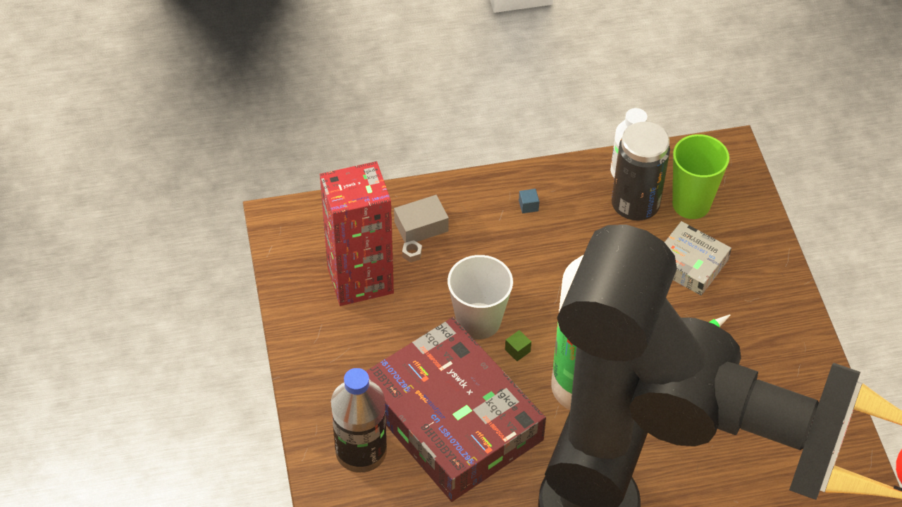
Q: So which is further, the bottle at 359,422 or the cup at 697,174?
A: The cup is the farther one.
Q: So which is further, pixel 549,28 or the box at 358,232?
A: Pixel 549,28 is the farther one.
Q: So which is further, pixel 548,261 or pixel 643,66?
A: Pixel 643,66 is the farther one.
Q: How far into the scene is pixel 371,393, counting from the camera?
A: I'd say 202 cm.
Q: Give me the range from the camera to the jar at 640,170.
A: The depth is 227 cm.
